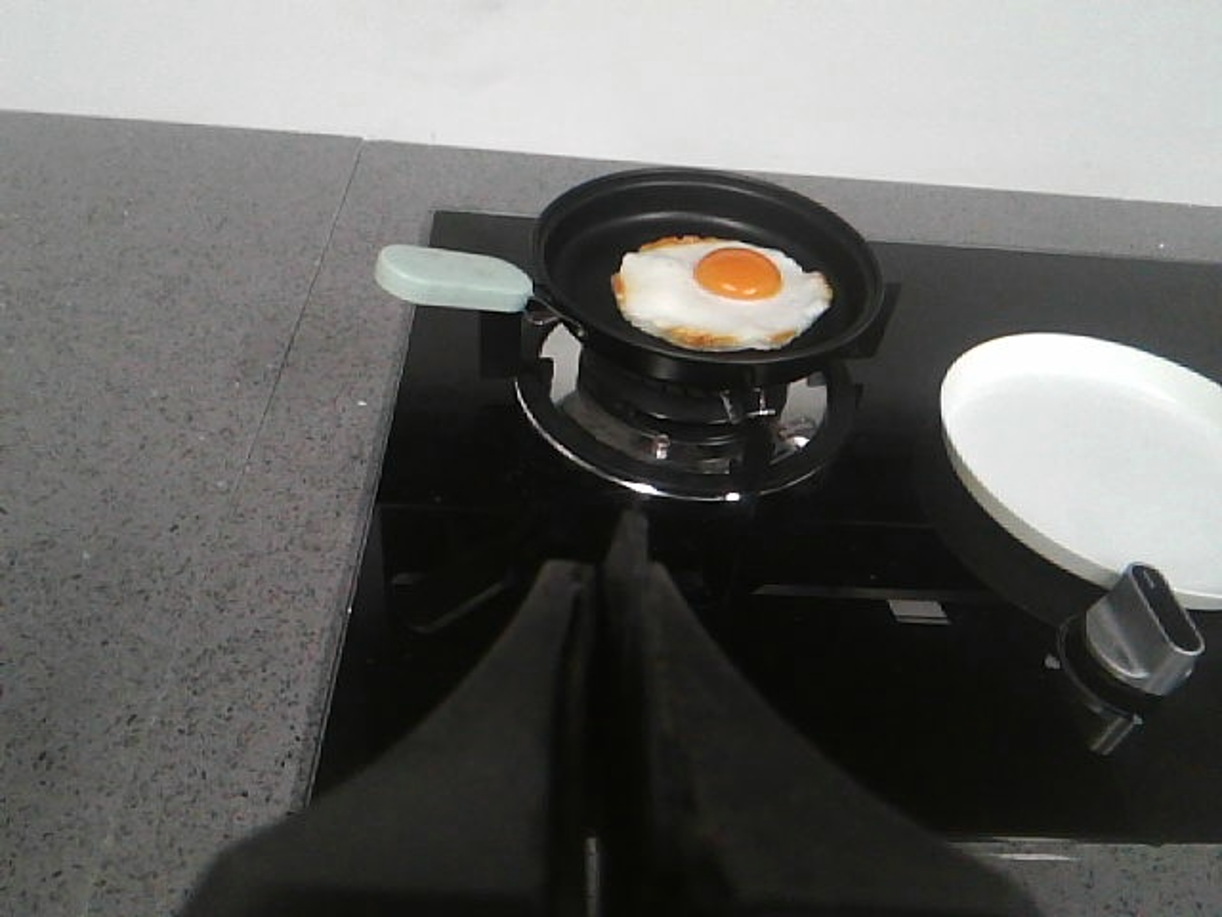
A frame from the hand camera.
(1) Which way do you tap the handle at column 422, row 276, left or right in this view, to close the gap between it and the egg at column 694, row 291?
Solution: right
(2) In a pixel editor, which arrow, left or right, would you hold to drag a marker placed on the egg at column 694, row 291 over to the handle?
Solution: left
